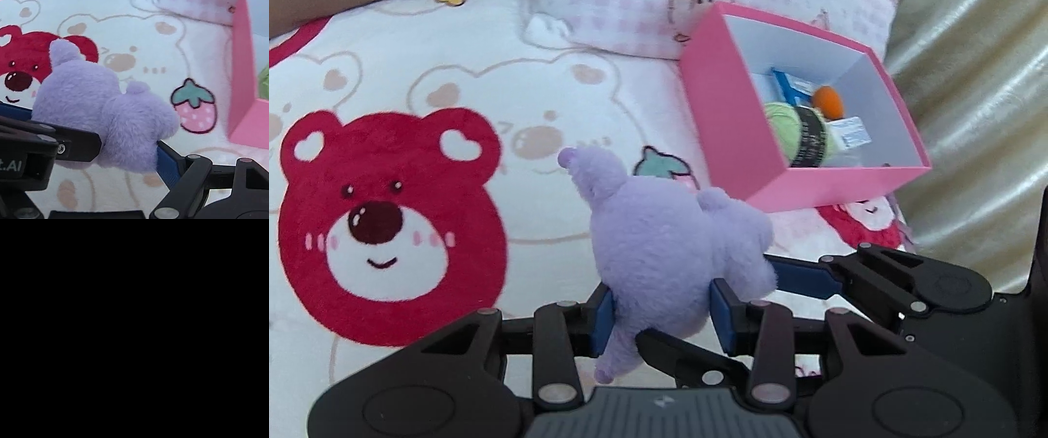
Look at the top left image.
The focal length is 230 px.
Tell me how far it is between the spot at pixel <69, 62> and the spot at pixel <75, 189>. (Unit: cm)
16.9

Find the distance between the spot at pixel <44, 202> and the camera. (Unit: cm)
25.6

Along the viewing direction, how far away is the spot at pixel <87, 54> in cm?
36.8

